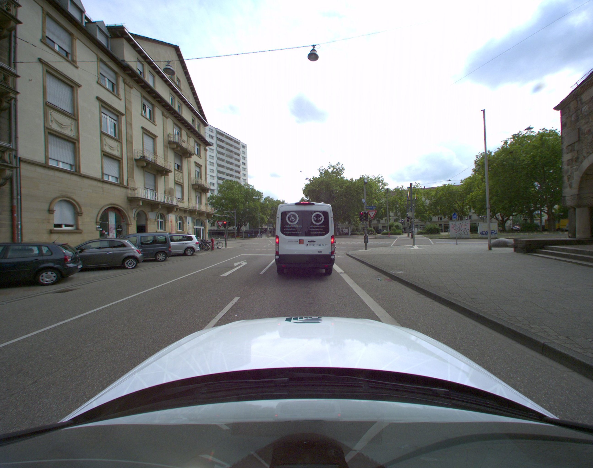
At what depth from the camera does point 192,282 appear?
7351 mm

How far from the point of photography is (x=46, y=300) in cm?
596

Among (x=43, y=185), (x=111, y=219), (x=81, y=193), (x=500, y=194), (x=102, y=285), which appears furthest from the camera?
(x=500, y=194)

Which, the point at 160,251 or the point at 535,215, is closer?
the point at 160,251

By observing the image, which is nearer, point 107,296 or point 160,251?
point 107,296

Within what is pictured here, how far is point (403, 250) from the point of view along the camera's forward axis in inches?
600

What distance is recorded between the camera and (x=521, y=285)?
5080mm

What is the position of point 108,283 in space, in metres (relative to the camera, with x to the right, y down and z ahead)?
(-6.90, 1.81, 7.98)

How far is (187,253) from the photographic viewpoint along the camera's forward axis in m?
16.7

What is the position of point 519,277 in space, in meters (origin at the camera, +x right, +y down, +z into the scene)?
(5.79, 1.16, 5.87)

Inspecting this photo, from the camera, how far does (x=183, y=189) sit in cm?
2752

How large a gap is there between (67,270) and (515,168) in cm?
6207

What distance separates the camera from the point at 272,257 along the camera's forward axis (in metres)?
14.0

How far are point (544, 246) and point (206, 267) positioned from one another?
15340 mm

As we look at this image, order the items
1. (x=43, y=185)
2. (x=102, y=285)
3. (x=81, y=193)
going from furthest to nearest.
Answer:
(x=81, y=193)
(x=43, y=185)
(x=102, y=285)

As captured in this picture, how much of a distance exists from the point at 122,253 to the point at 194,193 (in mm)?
21368

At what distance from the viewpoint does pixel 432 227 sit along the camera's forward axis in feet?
170

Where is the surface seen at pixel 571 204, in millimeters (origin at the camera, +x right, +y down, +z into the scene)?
(11862, -1202, 9733)

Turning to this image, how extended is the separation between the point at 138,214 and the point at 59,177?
25.4 feet

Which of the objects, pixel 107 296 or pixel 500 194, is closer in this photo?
pixel 107 296

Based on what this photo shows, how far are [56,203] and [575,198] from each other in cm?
2647

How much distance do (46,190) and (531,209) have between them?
79.8 meters

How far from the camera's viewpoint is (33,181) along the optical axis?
39.6 feet
